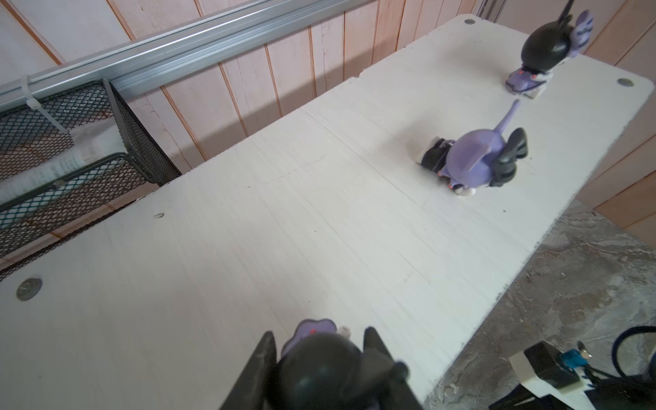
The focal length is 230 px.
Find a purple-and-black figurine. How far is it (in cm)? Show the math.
Location: (557, 41)
Edges: (531, 34), (562, 63)
Span in the image = sqrt((562 - 531)^2 + (63 - 34)^2) = 42 px
Real span: about 3.2 cm
Depth = focal length * real span / span in the image = 230 * 3.2 / 42 = 17.5 cm
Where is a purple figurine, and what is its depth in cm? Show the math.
Location: (477, 160)
Edges: (469, 132), (495, 186)
Span in the image = sqrt((495 - 469)^2 + (186 - 132)^2) = 60 px
Real span: about 3.4 cm
Depth = focal length * real span / span in the image = 230 * 3.4 / 60 = 13.0 cm
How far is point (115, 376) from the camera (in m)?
0.110
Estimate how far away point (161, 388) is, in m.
0.108
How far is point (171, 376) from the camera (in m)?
0.109
